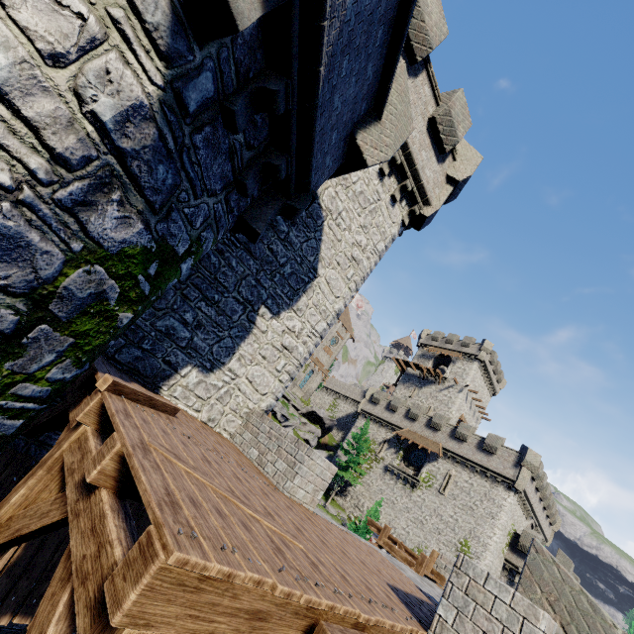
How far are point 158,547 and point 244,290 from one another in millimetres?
6438

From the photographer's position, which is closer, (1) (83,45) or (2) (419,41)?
(1) (83,45)

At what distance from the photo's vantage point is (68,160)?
2.58m

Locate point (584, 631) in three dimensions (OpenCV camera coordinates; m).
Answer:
(3.92, 4.60, 4.63)

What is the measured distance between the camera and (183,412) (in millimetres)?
6855

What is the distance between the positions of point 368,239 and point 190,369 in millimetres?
6687

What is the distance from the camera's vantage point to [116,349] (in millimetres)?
6211

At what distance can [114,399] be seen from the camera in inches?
144

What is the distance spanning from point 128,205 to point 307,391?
53598 mm

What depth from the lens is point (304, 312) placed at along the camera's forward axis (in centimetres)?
909

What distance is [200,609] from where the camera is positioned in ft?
6.05

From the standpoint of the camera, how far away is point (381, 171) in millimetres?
10273

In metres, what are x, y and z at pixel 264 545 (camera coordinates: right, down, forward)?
(-0.44, 1.95, 2.70)

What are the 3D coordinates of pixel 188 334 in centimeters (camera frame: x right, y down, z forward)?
(-286, 39, 707)

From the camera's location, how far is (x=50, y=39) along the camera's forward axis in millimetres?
2229

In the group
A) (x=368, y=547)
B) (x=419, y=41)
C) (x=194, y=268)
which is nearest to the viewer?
(x=194, y=268)

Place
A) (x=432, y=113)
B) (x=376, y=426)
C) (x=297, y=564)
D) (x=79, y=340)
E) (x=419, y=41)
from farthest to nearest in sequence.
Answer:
1. (x=376, y=426)
2. (x=432, y=113)
3. (x=419, y=41)
4. (x=79, y=340)
5. (x=297, y=564)

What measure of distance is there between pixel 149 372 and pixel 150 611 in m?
5.67

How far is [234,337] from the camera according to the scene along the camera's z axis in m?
7.79

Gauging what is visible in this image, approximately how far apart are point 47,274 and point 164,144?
1.71m

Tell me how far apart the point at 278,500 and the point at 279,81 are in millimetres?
5862

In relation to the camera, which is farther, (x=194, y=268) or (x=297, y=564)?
(x=194, y=268)
